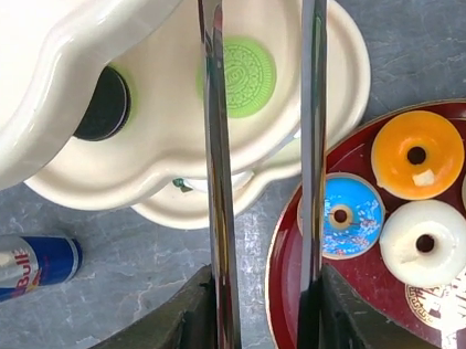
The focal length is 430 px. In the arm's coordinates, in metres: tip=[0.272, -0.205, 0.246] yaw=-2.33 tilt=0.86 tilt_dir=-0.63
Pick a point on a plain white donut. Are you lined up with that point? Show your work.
Plain white donut: at (436, 220)
Where the gripper would land if it went straight down: (307, 241)
Error right in the image: about 0.100 m
Error up in the image: about 0.018 m
Image right, in the arm's axes = (cos(yaw), sin(yaw)) = (cos(-2.33), sin(-2.33)) = (-0.688, -0.725)
Image up, in the arm's axes = (-sin(yaw), cos(yaw)) = (0.725, -0.688)
Move = error right * image right + error up * image up = 0.100 * (-0.688, -0.725) + 0.018 * (0.725, -0.688) = (-0.056, -0.085) m
New position = tip + move = (0.272, -0.205) + (-0.056, -0.085) = (0.216, -0.290) m
Length of the move = sqrt((-0.056)^2 + (-0.085)^2) = 0.102 m
Lined up (within 0.02 m)? 0.102 >= 0.02, so no
